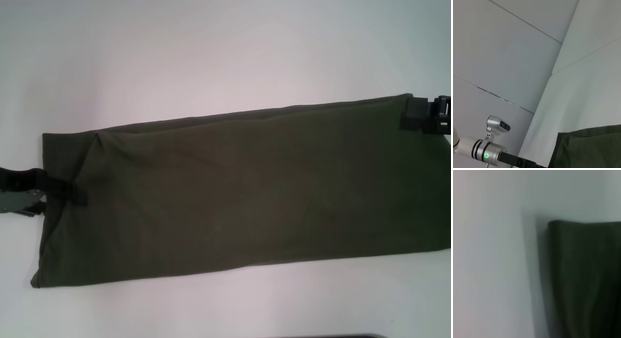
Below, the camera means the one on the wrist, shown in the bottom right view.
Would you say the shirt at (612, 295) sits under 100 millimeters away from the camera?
Nope
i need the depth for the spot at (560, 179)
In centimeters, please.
Roughly 19 centimeters
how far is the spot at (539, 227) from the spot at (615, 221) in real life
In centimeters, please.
Roughly 7 centimeters
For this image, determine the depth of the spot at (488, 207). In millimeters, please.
Roughly 161 millimeters
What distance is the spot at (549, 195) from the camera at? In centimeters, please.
Roughly 19 centimeters
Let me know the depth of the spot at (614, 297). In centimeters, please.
Roughly 21 centimeters
